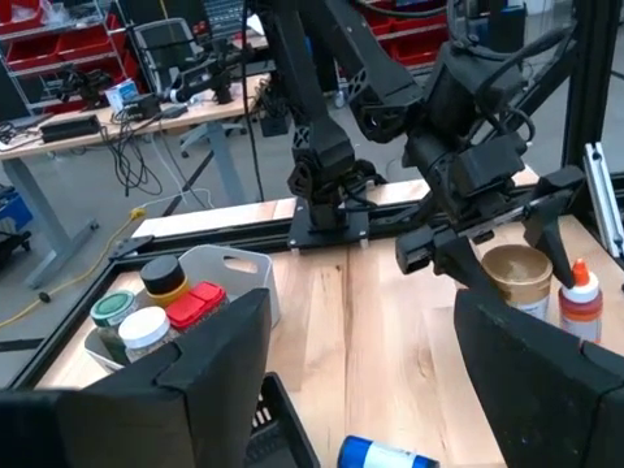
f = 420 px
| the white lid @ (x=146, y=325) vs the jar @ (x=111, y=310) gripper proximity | The white lid |
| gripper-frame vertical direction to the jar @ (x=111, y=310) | Down |
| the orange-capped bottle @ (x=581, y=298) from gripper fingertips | 13.4 in |
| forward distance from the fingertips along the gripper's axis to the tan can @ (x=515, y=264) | 10.0 in |
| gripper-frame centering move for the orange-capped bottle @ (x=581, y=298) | Right 8.5 in / down 4.8 in |
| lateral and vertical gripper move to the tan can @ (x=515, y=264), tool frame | Right 6.3 in / down 3.8 in |
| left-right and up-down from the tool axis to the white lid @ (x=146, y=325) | Left 7.1 in / down 6.2 in |
